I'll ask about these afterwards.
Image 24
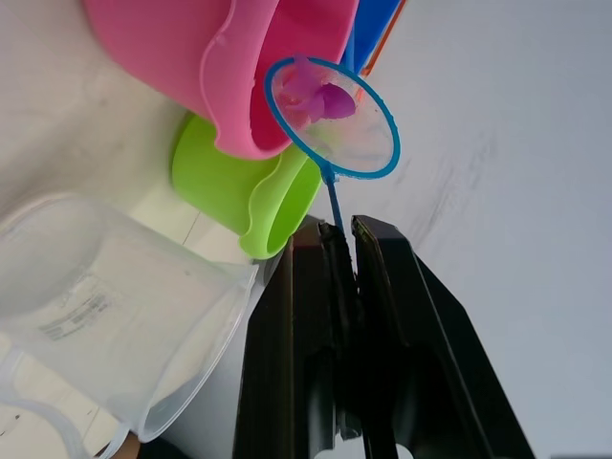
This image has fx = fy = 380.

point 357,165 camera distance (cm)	18
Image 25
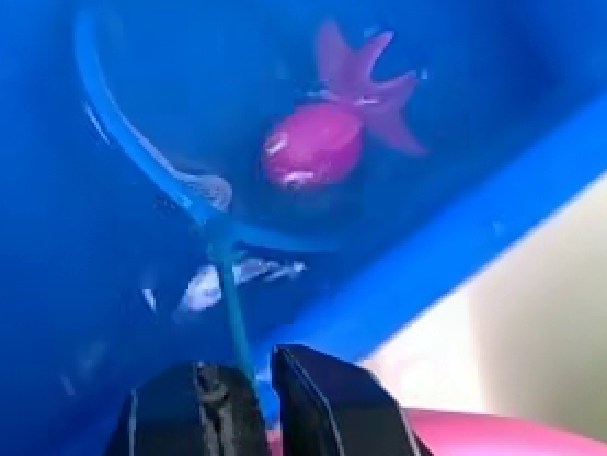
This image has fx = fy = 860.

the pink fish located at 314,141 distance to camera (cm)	20
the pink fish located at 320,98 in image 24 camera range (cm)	18
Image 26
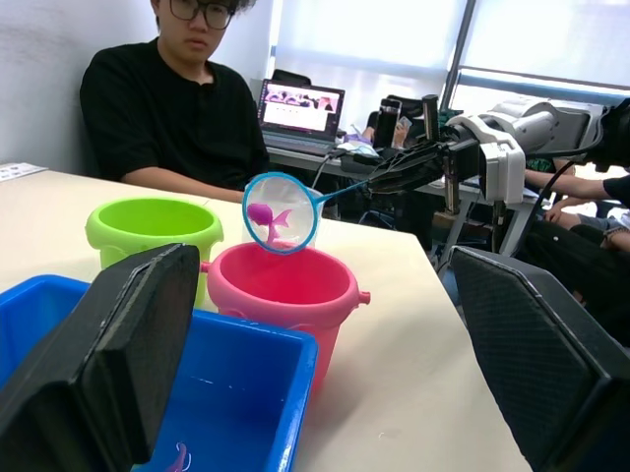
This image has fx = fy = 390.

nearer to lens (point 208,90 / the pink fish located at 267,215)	pink fish located at 267,215
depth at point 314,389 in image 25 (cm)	8
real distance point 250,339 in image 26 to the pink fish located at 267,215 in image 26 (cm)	12
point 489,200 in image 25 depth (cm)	15
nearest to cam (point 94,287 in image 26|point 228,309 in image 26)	point 94,287 in image 26
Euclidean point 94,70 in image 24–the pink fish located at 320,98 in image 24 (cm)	12
